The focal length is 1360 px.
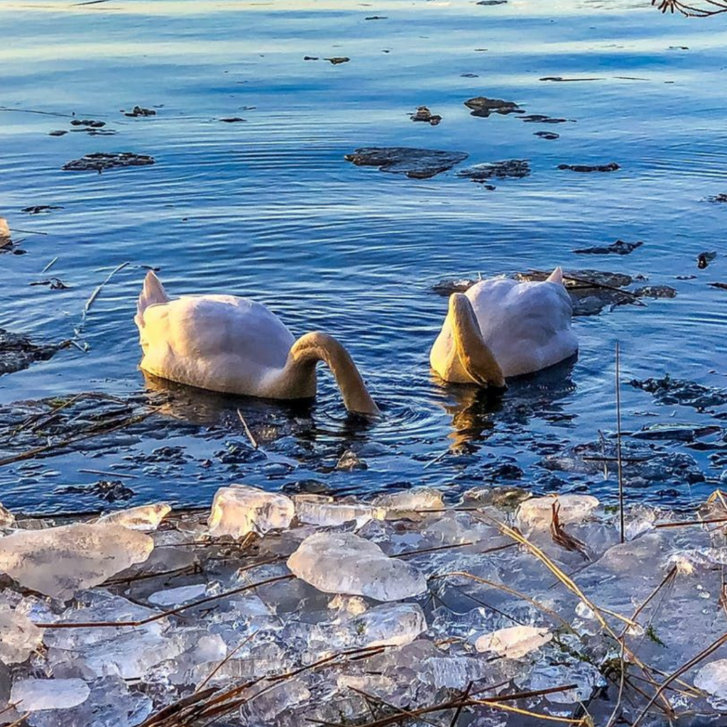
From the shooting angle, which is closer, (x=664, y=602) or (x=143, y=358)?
(x=664, y=602)

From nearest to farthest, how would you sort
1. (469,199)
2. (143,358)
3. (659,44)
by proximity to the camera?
(143,358) < (469,199) < (659,44)

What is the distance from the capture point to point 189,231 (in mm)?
12500

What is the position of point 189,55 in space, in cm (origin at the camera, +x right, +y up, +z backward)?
(-280, 494, -2186)

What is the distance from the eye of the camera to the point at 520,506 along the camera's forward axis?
17.8ft

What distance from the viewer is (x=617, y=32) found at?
24562mm

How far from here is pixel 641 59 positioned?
70.8ft

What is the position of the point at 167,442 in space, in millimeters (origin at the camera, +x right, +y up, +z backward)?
(-1148, -463, -7961)

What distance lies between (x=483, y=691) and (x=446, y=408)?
475cm

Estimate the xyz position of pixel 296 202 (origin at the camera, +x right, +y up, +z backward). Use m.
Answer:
(-0.66, 1.58, -13.40)

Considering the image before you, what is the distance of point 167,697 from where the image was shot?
13.1 feet

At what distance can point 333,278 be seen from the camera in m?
11.0

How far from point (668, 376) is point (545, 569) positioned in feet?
14.1

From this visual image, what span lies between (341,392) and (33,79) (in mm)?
12815

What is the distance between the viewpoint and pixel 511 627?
14.2ft

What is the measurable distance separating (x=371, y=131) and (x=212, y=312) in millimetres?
7695

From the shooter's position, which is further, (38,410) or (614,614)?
(38,410)

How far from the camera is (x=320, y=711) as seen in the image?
12.8 ft

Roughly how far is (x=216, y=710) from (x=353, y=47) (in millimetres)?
19561

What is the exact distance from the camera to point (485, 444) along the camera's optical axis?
7.91 metres

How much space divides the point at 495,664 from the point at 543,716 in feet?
0.97

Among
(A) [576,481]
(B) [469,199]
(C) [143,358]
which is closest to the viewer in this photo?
(A) [576,481]

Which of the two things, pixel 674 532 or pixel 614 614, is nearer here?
pixel 614 614
